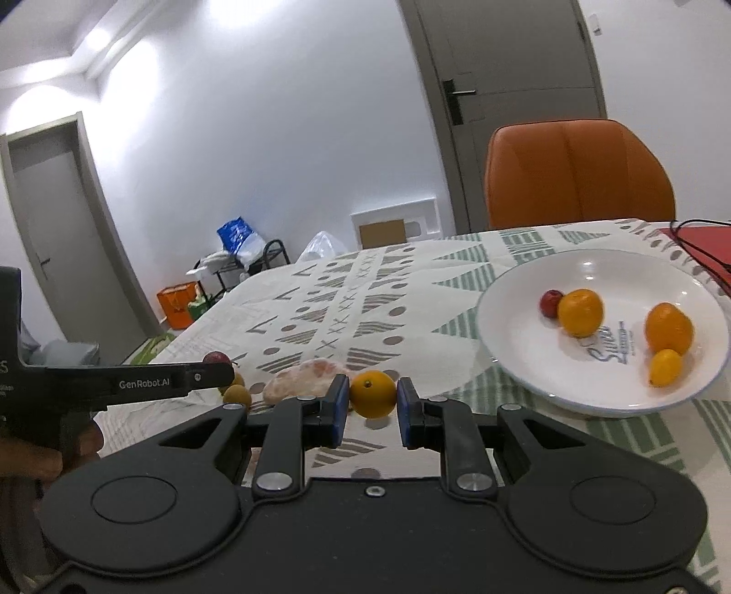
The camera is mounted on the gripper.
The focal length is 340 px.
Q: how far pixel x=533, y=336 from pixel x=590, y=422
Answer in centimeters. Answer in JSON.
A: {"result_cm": 9.3}
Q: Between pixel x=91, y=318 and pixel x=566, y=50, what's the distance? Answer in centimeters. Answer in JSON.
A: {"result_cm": 346.3}
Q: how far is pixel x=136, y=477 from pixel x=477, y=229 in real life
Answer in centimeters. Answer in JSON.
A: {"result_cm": 177.4}
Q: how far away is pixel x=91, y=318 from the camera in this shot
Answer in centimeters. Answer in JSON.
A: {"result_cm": 193.3}
